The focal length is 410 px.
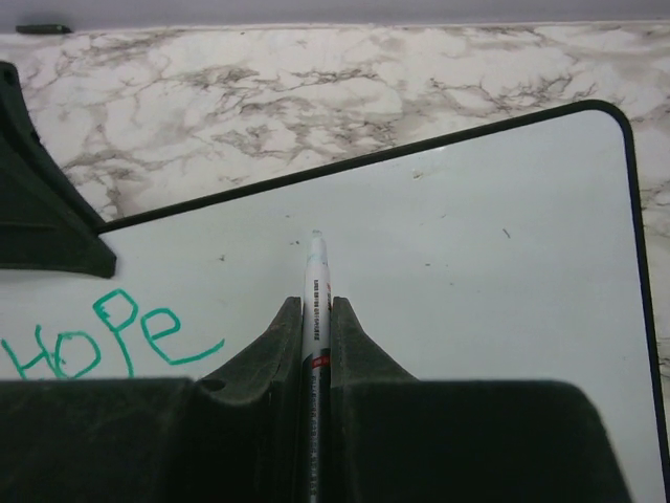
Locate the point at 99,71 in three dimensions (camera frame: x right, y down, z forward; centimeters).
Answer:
(-30.9, -23.6, 52.8)

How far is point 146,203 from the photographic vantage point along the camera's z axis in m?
0.447

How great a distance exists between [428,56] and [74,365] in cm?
45.4

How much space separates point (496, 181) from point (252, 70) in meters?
0.373

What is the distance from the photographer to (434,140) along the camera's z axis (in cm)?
22.9

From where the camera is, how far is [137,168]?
465mm

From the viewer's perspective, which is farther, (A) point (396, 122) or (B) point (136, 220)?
(A) point (396, 122)

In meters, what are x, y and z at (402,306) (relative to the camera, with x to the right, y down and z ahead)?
(0.037, 0.030, 0.238)

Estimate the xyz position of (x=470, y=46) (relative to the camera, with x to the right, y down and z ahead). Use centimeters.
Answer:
(15.2, -23.7, 46.8)

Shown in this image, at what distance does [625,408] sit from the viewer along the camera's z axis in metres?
0.262

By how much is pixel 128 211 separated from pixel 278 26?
0.967ft

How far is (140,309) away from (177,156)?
0.282 m

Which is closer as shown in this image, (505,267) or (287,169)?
(505,267)

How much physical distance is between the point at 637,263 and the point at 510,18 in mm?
363

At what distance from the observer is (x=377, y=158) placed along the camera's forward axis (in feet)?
0.746

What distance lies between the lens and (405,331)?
240mm

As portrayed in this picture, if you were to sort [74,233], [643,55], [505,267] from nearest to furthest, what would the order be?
[74,233]
[505,267]
[643,55]

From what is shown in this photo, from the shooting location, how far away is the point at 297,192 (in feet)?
0.743

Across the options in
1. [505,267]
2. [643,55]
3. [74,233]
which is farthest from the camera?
[643,55]

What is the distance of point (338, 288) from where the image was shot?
234mm

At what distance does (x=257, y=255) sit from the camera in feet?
0.752

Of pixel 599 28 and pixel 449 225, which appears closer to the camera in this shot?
pixel 449 225

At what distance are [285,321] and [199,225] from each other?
0.127 m
